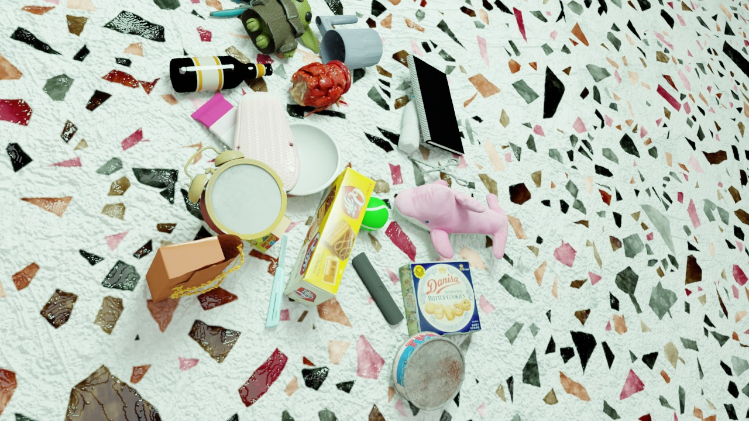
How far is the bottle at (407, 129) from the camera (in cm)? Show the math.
Edges: (414, 98), (406, 153)
True size ≈ 12.0 cm
Size in pixels = sqrt((414 - 406)^2 + (153 - 98)^2) = 56 px
Focal length ≈ 540 px
Depth = focal length * true size / size in pixels = 540 * 12.0 / 56 = 115.7 cm
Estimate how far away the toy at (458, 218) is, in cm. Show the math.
Edges: (400, 213), (505, 213)
True size ≈ 21.2 cm
Size in pixels = 505 - 400 = 105 px
Depth = focal length * true size / size in pixels = 540 * 21.2 / 105 = 109.0 cm
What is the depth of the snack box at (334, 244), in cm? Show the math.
Edges: (353, 169), (306, 305)
True size ≈ 25.0 cm
Size in pixels = sqrt((353 - 306)^2 + (305 - 169)^2) = 144 px
Depth = focal length * true size / size in pixels = 540 * 25.0 / 144 = 93.8 cm
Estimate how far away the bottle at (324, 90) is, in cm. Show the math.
Edges: (290, 81), (351, 81)
True size ≈ 12.0 cm
Size in pixels = 351 - 290 = 61 px
Depth = focal length * true size / size in pixels = 540 * 12.0 / 61 = 106.2 cm
